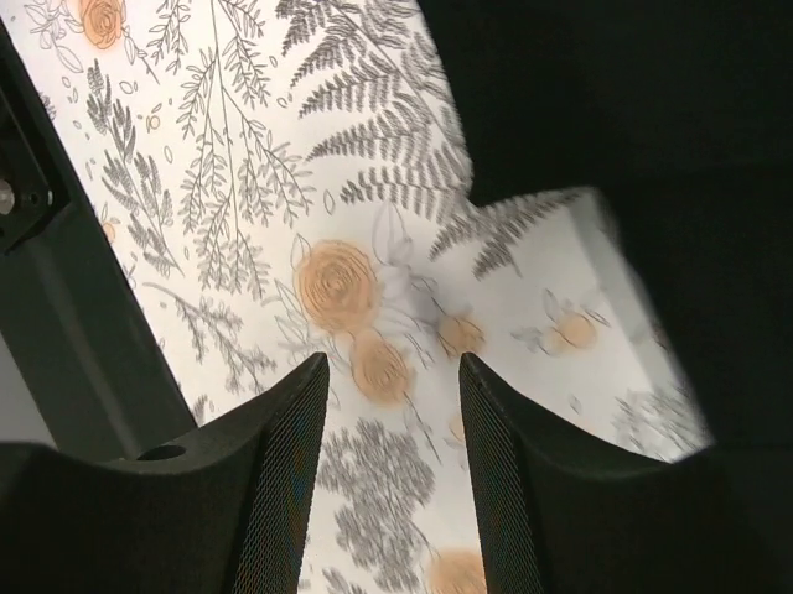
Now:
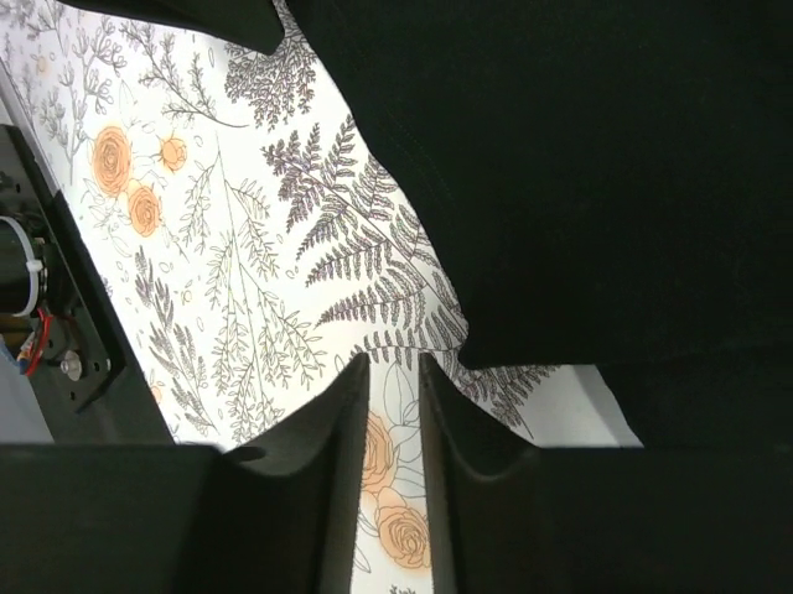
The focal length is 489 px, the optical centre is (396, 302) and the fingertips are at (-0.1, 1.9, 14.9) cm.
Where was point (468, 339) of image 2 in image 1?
[470, 179]
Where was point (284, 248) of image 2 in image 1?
[277, 72]
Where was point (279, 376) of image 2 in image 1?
[259, 213]
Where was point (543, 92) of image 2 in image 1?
out of view
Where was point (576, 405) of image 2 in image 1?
[566, 247]
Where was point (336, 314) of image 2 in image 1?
[330, 148]
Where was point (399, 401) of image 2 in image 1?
[389, 239]
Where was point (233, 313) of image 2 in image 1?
[210, 143]
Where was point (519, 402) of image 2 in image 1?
[512, 242]
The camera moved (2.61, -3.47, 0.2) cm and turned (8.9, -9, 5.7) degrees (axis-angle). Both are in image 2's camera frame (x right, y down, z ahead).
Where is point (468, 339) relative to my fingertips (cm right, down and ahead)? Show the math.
Match in image 1: (470, 179)
Lens distortion: small
Without the rotation = (470, 179) rotated by (-8.9, 9, -5.7) degrees = (539, 244)
Shift in y = 244 - 339 = -95 px
Pixels from centre = 244 - 302 = -58 px
Depth = (focal length * move down - pixels from centre * move ahead) / shift = (489 * (-3.47) - (-58) * 0.2) / (-95) = (-1696.83 - (-11.6)) / (-95) = -1685.23 / (-95) = 17.7 cm
Right of the camera = (x - centre x) * depth / focal length = (468 - 396) * 17.7 / 489 = 2.6 cm
Down from the camera = (y - centre y) * depth / focal length = (339 - 302) * 17.7 / 489 = 1.3 cm
Offset = (right, down, depth) - fingertips = (2.6, 1.3, 17.7) - (-0.1, 1.9, 14.9) = (2.7, -0.6, 2.8) cm
Between the fingers? no
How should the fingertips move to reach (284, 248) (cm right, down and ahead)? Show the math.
Match in image 1: (277, 72)
Lens distortion: small
Without the rotation = (277, 72) rotated by (-8.9, 9, -5.7) degrees = (344, 172)
Shift in y = 172 - 248 = -76 px
Pixels from centre = 172 - 302 = -130 px
Depth = (focal length * move down - pixels from centre * move ahead) / shift = (489 * (-3.47) - (-130) * 0.2) / (-76) = (-1696.83 - (-26)) / (-76) = -1670.83 / (-76) = 22.0 cm
Right of the camera = (x - centre x) * depth / focal length = (284 - 396) * 22.0 / 489 = -5.0 cm
Down from the camera = (y - centre y) * depth / focal length = (248 - 302) * 22.0 / 489 = -2.4 cm
Offset = (right, down, depth) - fingertips = (-5.0, -2.4, 22.0) - (-0.1, 1.9, 14.9) = (-4.9, -4.3, 7.1) cm
Between the fingers? no
